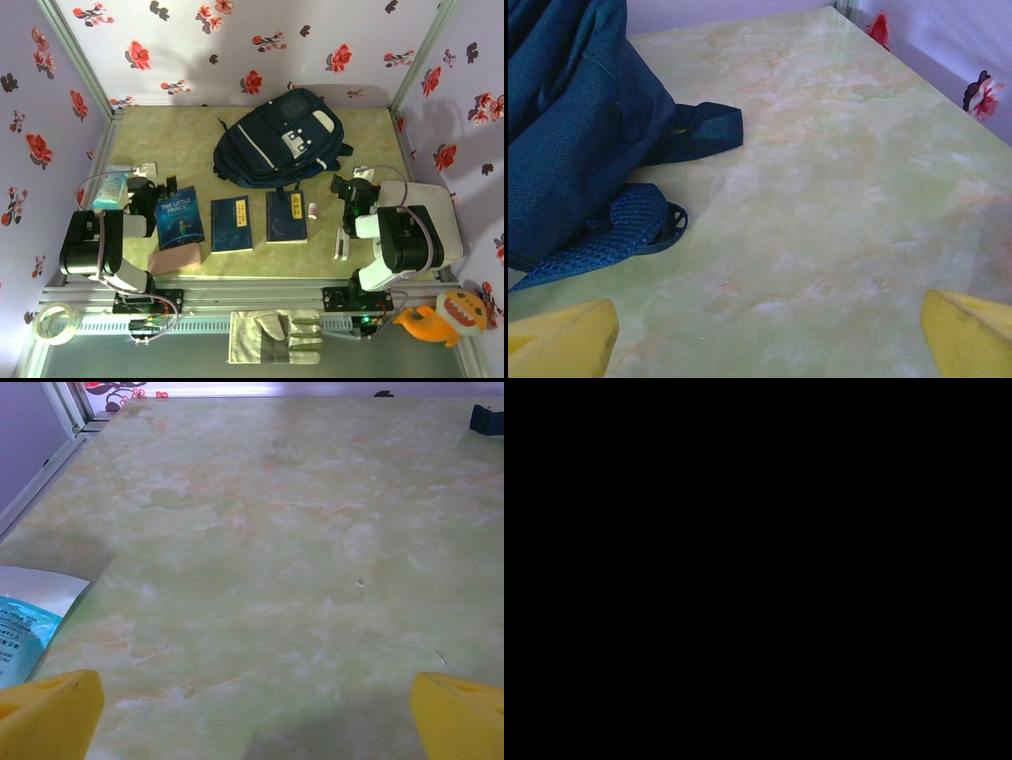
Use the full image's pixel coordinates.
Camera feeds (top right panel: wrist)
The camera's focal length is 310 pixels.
Along where the gripper points, the separation between its tips and the strap seen at 701,130 is 145 millimeters.
To line the gripper up with the strap seen at 701,130 in its own frame, it must move 19 millimeters up.
The off-center distance of the strap seen at 701,130 from the gripper centerline is 45 millimeters to the left.
